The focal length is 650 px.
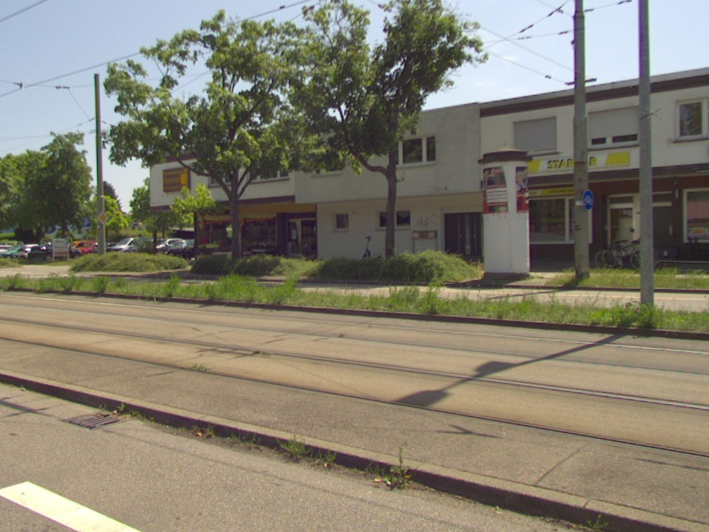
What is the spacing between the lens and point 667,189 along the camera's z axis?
27.8 m

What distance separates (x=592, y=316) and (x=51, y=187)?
1758 inches

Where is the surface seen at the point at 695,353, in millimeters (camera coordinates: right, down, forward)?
(4056, 1021, 8746)

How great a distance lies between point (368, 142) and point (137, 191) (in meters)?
48.5

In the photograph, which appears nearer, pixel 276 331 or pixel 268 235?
pixel 276 331

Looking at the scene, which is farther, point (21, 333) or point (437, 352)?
point (21, 333)

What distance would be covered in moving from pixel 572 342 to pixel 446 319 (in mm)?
2339

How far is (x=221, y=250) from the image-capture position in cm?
3512

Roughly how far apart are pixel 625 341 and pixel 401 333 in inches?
119

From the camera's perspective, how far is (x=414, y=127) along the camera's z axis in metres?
28.1

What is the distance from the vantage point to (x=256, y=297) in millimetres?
14039

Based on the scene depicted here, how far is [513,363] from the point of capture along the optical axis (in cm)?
814

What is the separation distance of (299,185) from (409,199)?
576cm

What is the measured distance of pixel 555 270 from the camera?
26267 millimetres

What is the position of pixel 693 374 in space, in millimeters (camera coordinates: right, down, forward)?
(3461, 1092, 7507)

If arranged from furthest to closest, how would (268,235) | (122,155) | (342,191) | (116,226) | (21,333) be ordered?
(116,226) → (268,235) → (342,191) → (122,155) → (21,333)

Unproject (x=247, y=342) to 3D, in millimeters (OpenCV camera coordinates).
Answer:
(-1608, 1107, 9631)

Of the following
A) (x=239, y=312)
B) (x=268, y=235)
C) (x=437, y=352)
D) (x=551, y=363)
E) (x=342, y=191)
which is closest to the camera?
(x=551, y=363)

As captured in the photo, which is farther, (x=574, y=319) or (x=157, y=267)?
(x=157, y=267)

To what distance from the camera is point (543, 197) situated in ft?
98.9

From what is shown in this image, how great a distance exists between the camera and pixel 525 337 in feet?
33.0

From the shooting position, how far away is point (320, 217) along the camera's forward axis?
36.2 m

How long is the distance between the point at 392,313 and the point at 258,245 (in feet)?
93.0
